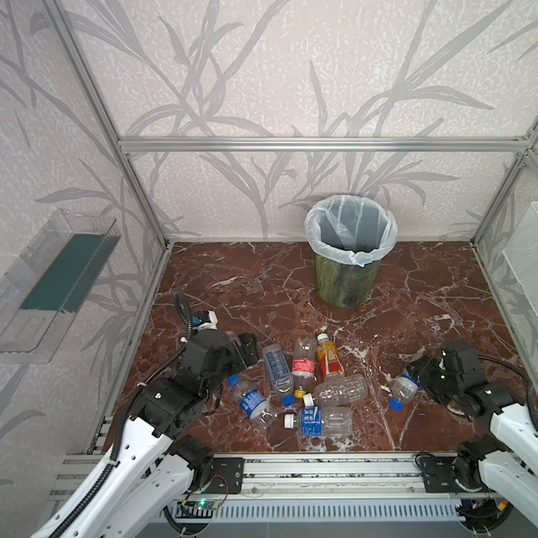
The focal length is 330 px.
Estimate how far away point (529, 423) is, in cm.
53.7
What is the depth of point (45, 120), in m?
0.729
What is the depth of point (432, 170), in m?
1.071
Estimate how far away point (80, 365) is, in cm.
83.8
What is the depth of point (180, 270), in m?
1.154
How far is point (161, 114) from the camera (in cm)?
92.3
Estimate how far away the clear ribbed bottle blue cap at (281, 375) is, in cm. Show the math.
Actual size: about 17.4 cm
Edge pixels: (272, 343), (290, 407)
Apparent size = sqrt((290 - 272)^2 + (407 - 343)^2) = 66 px
Distance = focal length * actual size / apparent size = 330 * 17.4 / 66 = 87.0 cm
